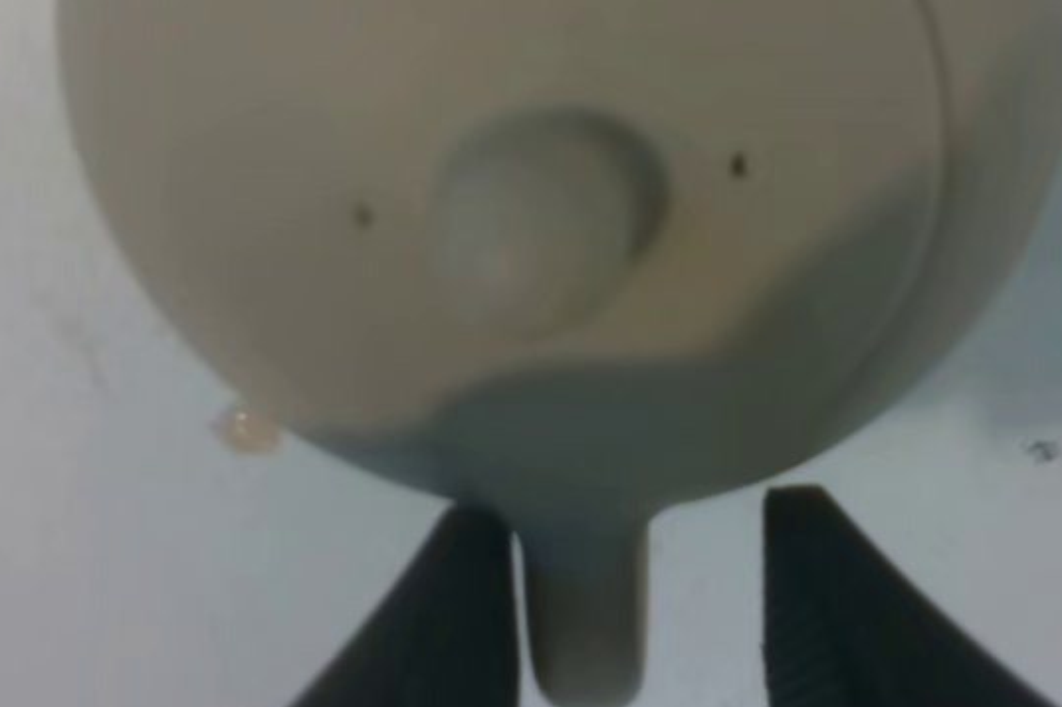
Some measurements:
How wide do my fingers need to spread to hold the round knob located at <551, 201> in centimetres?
1.7 centimeters
